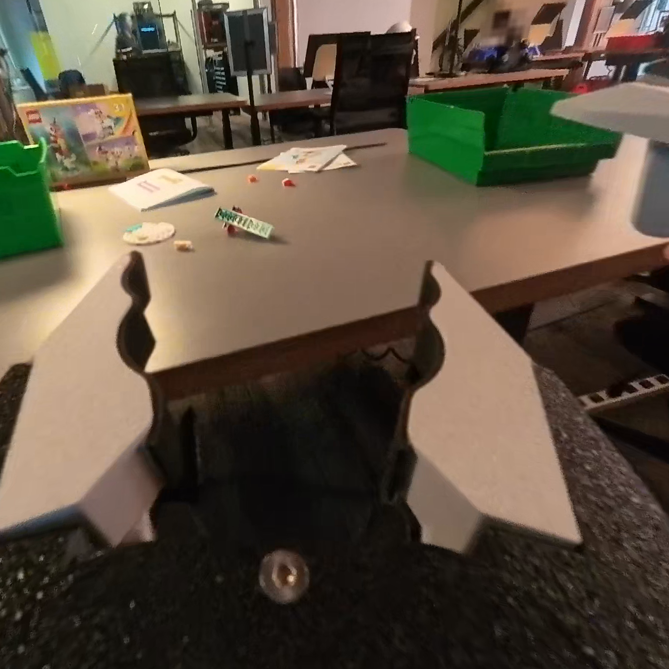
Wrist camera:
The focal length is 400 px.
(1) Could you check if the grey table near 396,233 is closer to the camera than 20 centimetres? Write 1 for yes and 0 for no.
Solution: 0
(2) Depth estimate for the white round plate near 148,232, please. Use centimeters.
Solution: 46.8 centimetres.
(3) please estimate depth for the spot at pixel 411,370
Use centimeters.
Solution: 132.2 centimetres.
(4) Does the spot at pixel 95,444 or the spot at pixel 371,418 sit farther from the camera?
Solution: The spot at pixel 371,418.
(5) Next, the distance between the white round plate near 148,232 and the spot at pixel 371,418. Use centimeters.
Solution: 92.3 centimetres.
